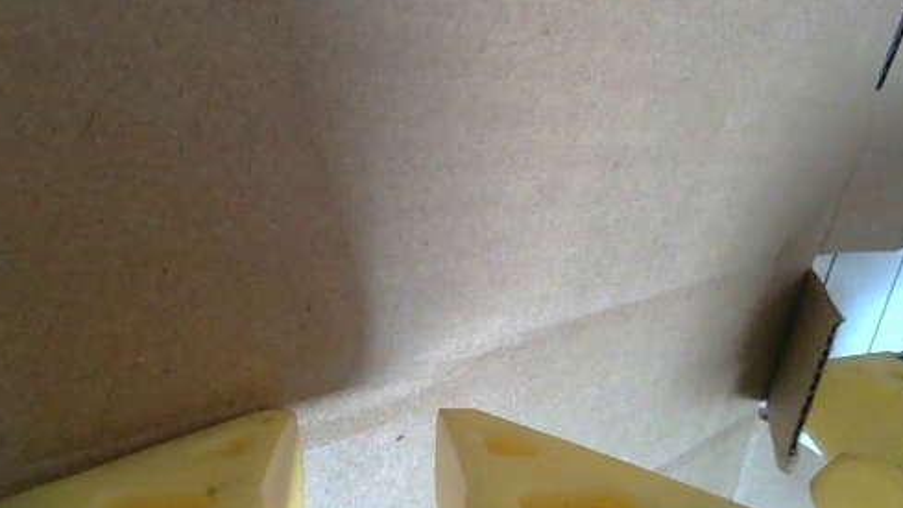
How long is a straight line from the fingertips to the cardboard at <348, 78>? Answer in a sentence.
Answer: The distance separating the cardboard at <348, 78> from the fingertips is 0.046 meters.
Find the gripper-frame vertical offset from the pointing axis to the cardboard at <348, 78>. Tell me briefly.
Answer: It's 0.045 meters up.
